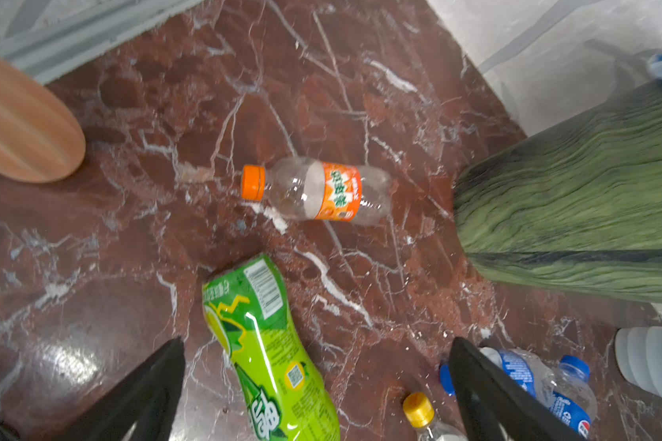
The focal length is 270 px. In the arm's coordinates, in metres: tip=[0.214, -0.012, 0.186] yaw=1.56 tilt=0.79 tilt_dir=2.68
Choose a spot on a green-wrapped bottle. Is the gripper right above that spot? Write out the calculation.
Green-wrapped bottle: pixel (247, 310)
Where the gripper would land: (249, 312)
Error right in the image ≈ -0.002 m
Error up in the image ≈ 0.001 m
Image right, in the arm's axes = (cos(yaw), sin(yaw)) = (cos(1.56), sin(1.56)) = (0.011, 1.000)
Image up, in the arm's axes = (-sin(yaw), cos(yaw)) = (-1.000, 0.011)
Move = error right × image right + error up × image up = -0.002 × (0.011, 1.000) + 0.001 × (-1.000, 0.011) = (-0.001, -0.002) m
Target = tip + move = (0.214, -0.012) + (-0.001, -0.002) = (0.213, -0.014) m
Length of the move = √((-0.001)² + (-0.002)²) = 0.002 m
Lined up (within 0.02 m)? 0.002 < 0.02, so yes
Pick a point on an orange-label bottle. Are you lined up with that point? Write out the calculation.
Orange-label bottle: pixel (341, 199)
Where the gripper would land: (249, 312)
Error right in the image ≈ 0.087 m
Error up in the image ≈ 0.090 m
Image right, in the arm's axes = (cos(yaw), sin(yaw)) = (cos(1.56), sin(1.56)) = (0.011, 1.000)
Image up, in the arm's axes = (-sin(yaw), cos(yaw)) = (-1.000, 0.011)
Move = error right × image right + error up × image up = 0.087 × (0.011, 1.000) + 0.090 × (-1.000, 0.011) = (-0.089, 0.088) m
Target = tip + move = (0.214, -0.012) + (-0.089, 0.088) = (0.125, 0.076) m
Length of the move = √((-0.089)² + 0.088²) = 0.125 m
Lined up (within 0.02 m)? 0.125 ≥ 0.02, so no
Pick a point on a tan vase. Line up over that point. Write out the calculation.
Tan vase: pixel (4, 121)
Where the gripper would land: (249, 312)
Error right in the image ≈ -0.143 m
Error up in the image ≈ 0.105 m
Image right, in the arm's axes = (cos(yaw), sin(yaw)) = (cos(1.56), sin(1.56)) = (0.011, 1.000)
Image up, in the arm's axes = (-sin(yaw), cos(yaw)) = (-1.000, 0.011)
Move = error right × image right + error up × image up = -0.143 × (0.011, 1.000) + 0.105 × (-1.000, 0.011) = (-0.107, -0.142) m
Target = tip + move = (0.214, -0.012) + (-0.107, -0.142) = (0.107, -0.154) m
Length of the move = √((-0.107)² + (-0.142)²) = 0.178 m
Lined up already (within 0.02 m)? 0.178 ≥ 0.02, so no
